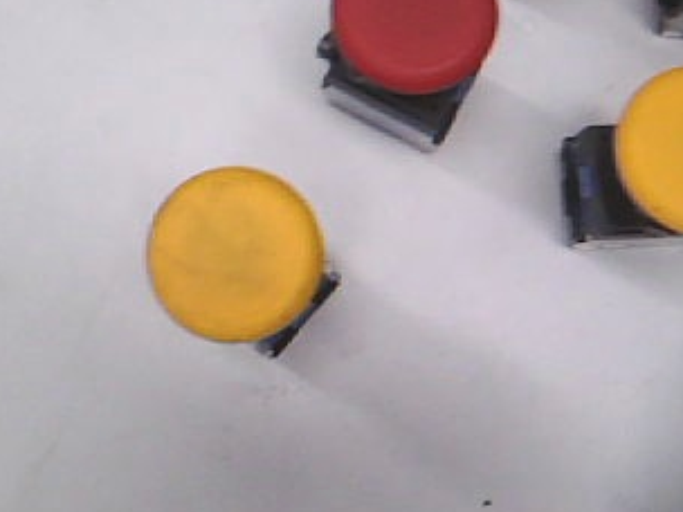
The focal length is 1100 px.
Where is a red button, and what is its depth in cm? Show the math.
Pixel: (416, 3)
Endpoints: (333, 13), (497, 13)
Size in pixels = 497 − 333 = 164 px
Real size ≈ 3.7 cm
Depth = focal length × real size / size in pixels = 1100 × 3.7 / 164 = 24.8 cm
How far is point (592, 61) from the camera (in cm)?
32.2
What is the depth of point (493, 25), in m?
0.25
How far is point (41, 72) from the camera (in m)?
0.32
